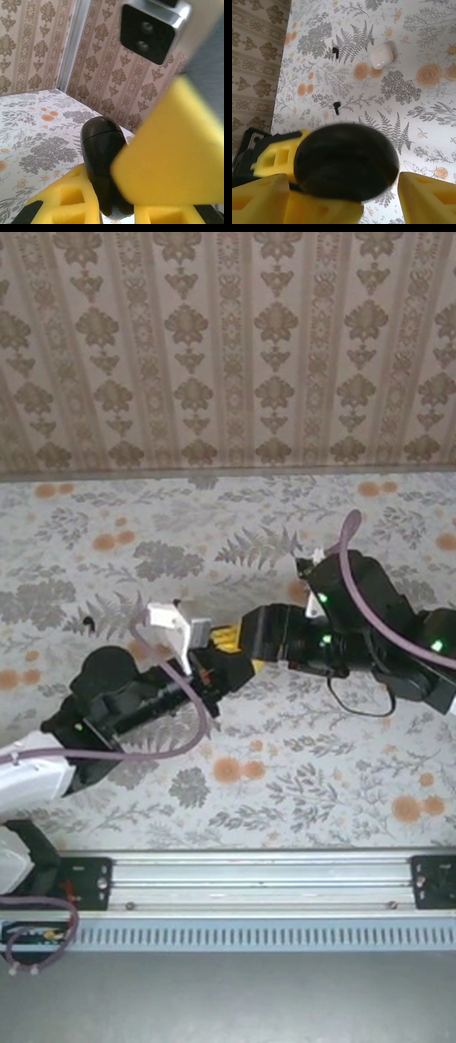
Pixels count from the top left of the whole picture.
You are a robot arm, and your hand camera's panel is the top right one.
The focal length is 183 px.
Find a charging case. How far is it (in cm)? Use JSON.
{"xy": [382, 55], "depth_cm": 35.6}
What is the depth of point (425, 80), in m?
0.317
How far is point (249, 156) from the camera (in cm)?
12.5
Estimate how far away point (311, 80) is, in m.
0.526
